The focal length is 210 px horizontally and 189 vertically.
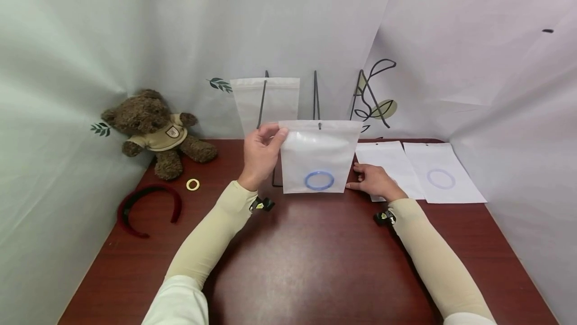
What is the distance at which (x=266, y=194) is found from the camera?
1.973 feet

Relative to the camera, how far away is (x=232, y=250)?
1.670ft

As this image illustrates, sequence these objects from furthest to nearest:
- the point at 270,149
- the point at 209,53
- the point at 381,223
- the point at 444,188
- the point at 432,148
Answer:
the point at 432,148 > the point at 444,188 > the point at 381,223 > the point at 209,53 > the point at 270,149

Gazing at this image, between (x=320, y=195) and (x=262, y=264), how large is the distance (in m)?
0.250

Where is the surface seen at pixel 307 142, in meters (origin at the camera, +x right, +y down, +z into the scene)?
(0.031, -0.048, 0.433)

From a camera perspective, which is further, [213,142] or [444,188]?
[213,142]

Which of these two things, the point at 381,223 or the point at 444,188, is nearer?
the point at 381,223

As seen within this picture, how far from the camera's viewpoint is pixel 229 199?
392mm

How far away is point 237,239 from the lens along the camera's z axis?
20.61 inches

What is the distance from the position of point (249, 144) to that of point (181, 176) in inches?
14.80

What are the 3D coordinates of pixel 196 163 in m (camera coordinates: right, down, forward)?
(-0.318, 0.003, 0.684)

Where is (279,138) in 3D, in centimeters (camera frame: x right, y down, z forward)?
(-2.7, -5.4, 41.0)

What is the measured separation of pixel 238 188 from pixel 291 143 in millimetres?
147

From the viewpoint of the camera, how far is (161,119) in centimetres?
55.9

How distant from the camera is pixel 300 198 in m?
0.598

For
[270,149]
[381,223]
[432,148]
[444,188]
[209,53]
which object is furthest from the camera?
[432,148]

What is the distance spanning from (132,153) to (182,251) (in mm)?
368

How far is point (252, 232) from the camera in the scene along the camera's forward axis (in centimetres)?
53.3

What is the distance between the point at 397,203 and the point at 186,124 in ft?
2.109

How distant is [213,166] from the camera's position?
2.227 feet

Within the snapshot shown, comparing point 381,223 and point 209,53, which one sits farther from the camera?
point 381,223

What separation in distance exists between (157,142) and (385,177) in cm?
64.7

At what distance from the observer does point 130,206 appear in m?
0.568
